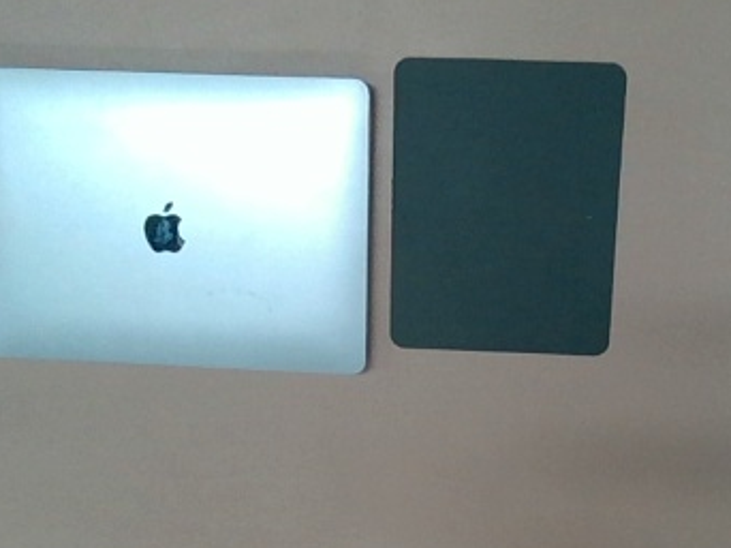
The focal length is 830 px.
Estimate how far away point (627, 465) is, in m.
0.64
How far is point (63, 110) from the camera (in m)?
0.59
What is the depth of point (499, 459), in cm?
64.4
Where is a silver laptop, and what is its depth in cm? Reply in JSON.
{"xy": [161, 219], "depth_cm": 60.7}
